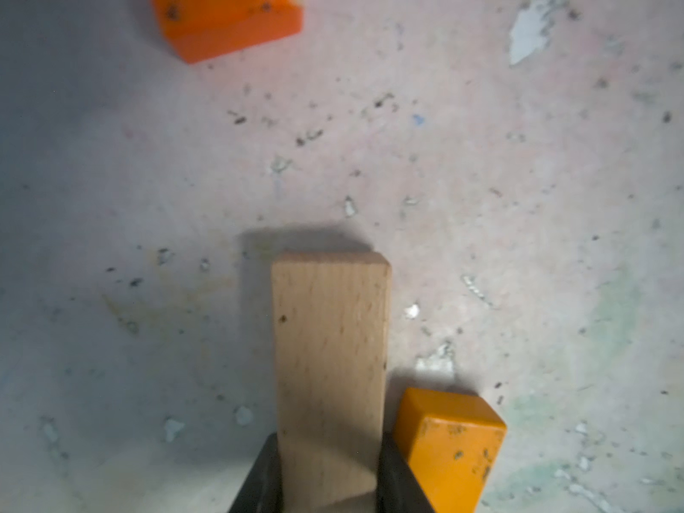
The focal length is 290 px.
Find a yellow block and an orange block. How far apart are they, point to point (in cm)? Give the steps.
Yellow block: at (450, 430), depth: about 8.2 cm
Orange block: at (207, 29), depth: about 5.6 cm
Offset across the image: about 10.4 cm
Depth offset = 8.2 - 5.6 = 2.6 cm
Straight-line distance = sqrt(offset across the image^2 + depth offset^2) = sqrt(10.4^2 + 2.6^2) = 10.7 cm
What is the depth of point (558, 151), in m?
0.079
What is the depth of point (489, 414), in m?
0.088
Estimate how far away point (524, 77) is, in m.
0.074
